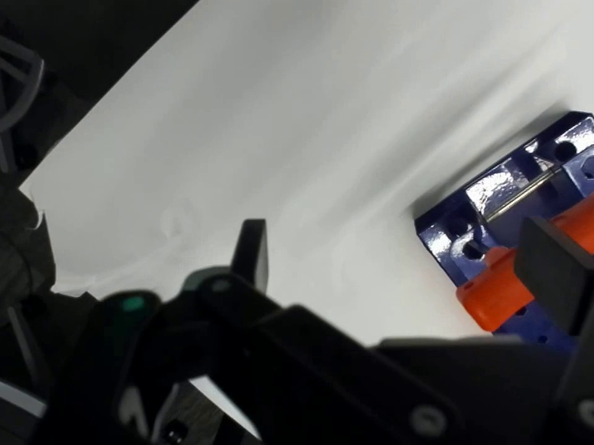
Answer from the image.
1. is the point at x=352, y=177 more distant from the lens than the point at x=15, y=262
no
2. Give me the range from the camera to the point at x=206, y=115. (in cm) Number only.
34.2
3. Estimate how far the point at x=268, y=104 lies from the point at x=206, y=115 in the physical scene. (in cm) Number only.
4.7
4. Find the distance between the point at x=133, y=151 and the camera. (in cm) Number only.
34.9
